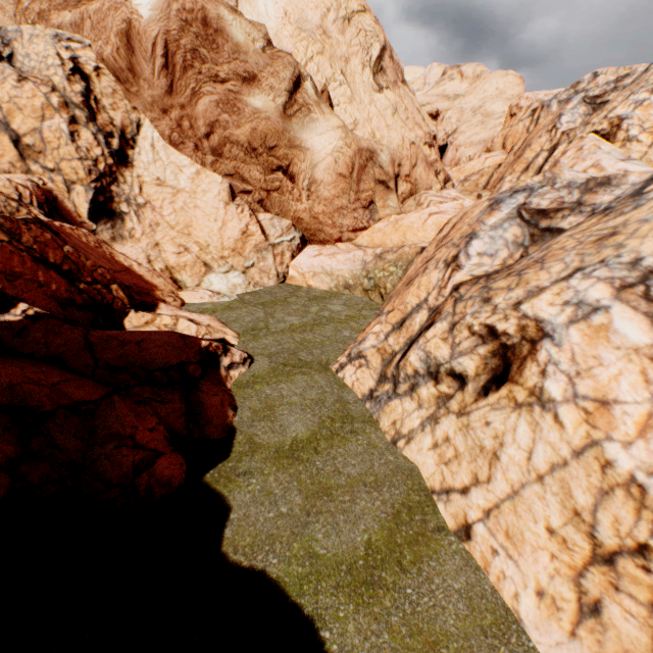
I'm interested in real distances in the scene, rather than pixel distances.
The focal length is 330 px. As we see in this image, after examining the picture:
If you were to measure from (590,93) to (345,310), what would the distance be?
2929 centimetres

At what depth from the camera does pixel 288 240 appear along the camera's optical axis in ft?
66.5

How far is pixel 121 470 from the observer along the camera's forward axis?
6.42 m

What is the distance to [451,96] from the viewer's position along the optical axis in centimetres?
6719

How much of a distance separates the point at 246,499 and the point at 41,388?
5266mm

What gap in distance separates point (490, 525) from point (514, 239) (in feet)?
23.2

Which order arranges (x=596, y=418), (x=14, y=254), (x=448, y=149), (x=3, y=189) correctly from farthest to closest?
(x=448, y=149) → (x=3, y=189) → (x=14, y=254) → (x=596, y=418)

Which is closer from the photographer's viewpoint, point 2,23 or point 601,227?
point 601,227

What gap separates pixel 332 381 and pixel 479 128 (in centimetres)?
5700

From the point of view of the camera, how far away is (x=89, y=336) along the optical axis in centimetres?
906

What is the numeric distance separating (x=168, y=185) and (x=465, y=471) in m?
19.7

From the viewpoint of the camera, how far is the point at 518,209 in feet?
29.4

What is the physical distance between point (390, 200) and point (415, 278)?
14.7 m

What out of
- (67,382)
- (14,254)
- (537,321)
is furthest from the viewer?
(14,254)

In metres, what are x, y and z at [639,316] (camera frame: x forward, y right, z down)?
(5.19, 4.97, -0.15)

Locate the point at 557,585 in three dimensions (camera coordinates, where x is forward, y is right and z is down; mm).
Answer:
(5320, 3766, 4215)

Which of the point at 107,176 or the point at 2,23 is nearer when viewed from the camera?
the point at 107,176

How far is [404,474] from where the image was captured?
7.86 m

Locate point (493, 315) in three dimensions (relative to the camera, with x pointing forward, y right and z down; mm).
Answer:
(6988, 3571, -229)

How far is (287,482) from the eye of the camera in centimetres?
730

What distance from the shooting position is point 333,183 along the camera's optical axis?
20.2 meters

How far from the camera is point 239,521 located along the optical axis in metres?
6.36

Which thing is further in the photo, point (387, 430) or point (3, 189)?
point (3, 189)
